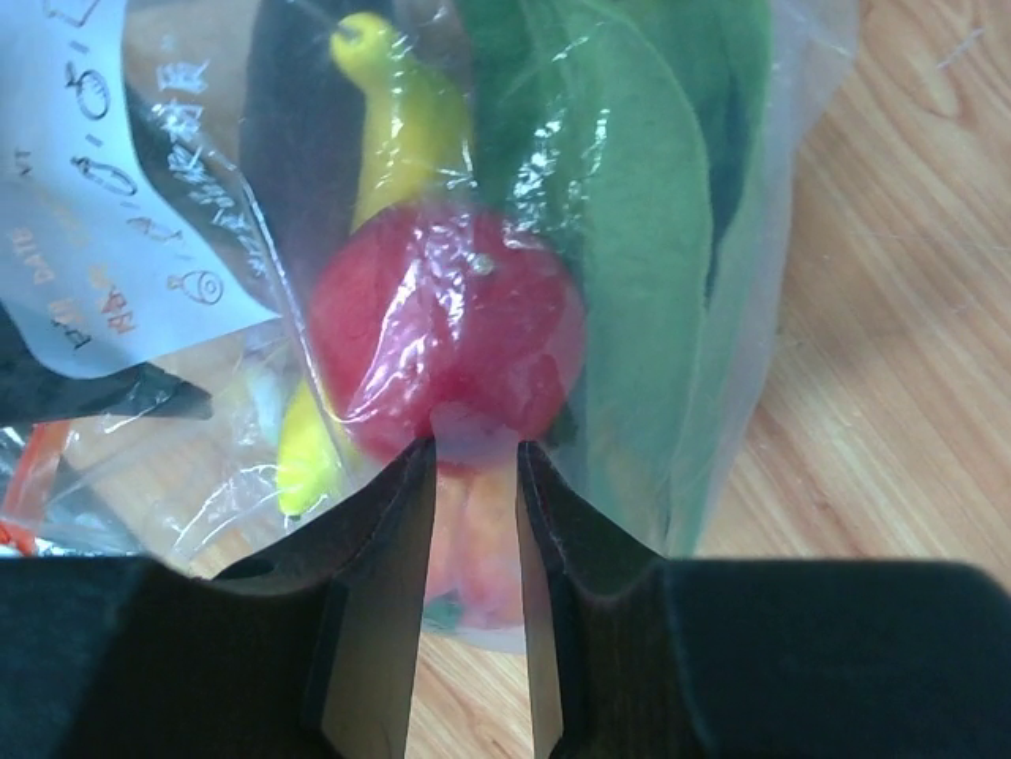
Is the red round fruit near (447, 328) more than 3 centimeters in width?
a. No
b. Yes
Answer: b.
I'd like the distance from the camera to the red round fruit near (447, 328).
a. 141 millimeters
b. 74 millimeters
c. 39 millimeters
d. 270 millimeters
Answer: a.
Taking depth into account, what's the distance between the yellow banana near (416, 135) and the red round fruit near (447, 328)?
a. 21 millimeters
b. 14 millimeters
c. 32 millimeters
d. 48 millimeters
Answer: d.
